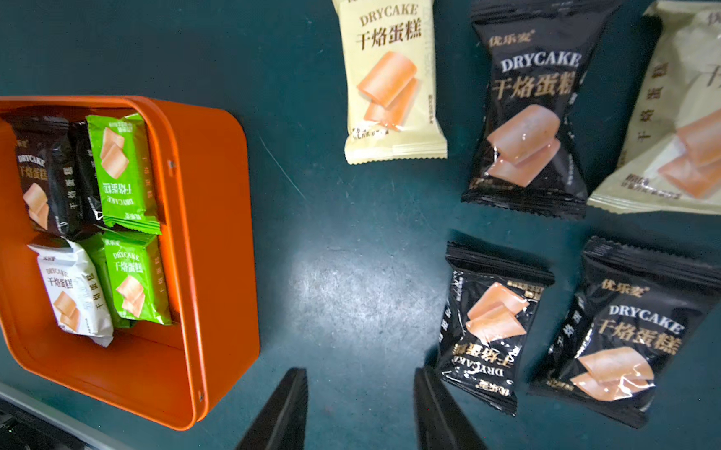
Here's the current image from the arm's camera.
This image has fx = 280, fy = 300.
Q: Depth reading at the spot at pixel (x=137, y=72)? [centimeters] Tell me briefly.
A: 19.8 cm.
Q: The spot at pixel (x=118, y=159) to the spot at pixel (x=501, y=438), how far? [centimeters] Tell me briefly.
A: The distance is about 30.3 cm.
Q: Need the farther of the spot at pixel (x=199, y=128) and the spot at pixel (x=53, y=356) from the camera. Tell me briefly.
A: The spot at pixel (x=53, y=356) is the farther one.
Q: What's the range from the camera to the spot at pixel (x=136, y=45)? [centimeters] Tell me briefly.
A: I'd say 19.4 cm.
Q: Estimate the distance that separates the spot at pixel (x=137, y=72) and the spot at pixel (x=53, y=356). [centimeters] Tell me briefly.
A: I get 21.8 cm.
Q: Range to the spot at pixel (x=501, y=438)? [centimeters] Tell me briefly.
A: Somewhere near 18.2 cm.
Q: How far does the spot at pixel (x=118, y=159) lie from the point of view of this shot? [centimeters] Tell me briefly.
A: About 18.3 cm from the camera.
